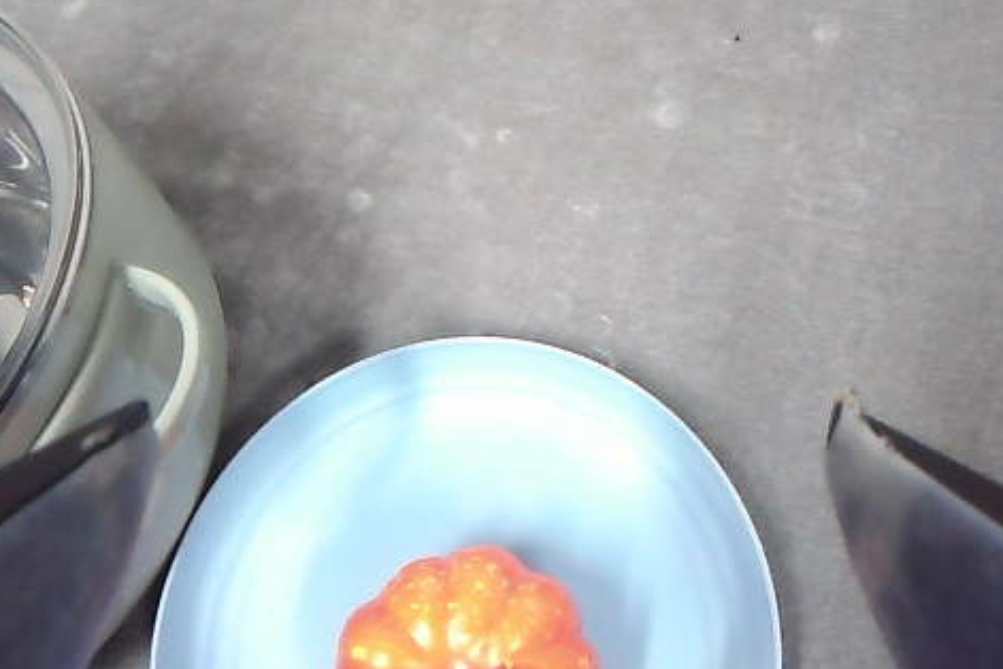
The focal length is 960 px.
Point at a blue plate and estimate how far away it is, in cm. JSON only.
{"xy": [439, 446], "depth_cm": 35.9}
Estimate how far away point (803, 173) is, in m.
0.41
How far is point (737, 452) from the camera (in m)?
0.35
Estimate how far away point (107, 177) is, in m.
0.29
